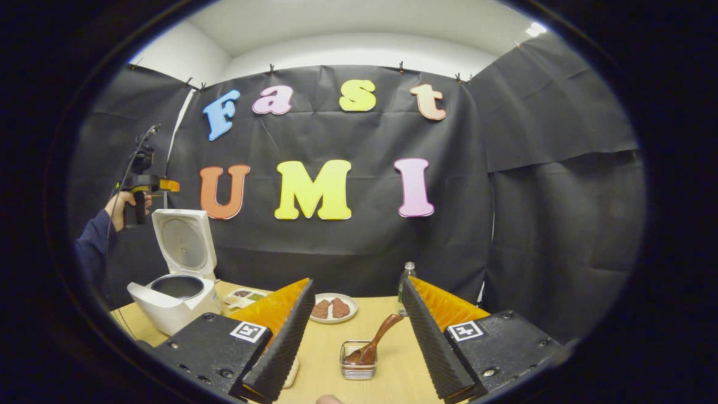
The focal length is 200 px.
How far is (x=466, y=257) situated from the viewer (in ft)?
2.850

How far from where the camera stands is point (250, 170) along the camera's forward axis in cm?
83.0

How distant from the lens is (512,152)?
69.4 centimetres

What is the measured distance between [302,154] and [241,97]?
1.995 feet

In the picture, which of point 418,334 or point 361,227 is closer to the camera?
point 418,334

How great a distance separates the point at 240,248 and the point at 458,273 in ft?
3.634

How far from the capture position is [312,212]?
33.60 inches

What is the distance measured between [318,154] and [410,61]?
3.155ft

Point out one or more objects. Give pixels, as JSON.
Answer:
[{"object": "bottle", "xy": [407, 273]}, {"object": "white rice cooker", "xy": [170, 304]}, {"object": "small clear chopstick holder", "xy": [359, 368]}, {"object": "wooden table", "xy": [391, 383]}, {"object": "brown wooden spoon", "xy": [382, 334]}]

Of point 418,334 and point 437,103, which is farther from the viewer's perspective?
point 437,103

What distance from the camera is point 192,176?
2.497 feet

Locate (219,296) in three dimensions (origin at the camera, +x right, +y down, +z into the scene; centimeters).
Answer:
(-56.3, 43.2, 54.7)

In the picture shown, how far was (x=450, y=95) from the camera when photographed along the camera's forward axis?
36.29 inches

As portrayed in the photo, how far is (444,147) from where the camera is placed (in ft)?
2.879

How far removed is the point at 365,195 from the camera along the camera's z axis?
87.6 cm

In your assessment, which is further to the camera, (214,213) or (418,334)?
(214,213)

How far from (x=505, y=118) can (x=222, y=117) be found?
1.526 metres

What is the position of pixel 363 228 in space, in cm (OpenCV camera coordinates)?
(1.9, 13.2, 85.7)
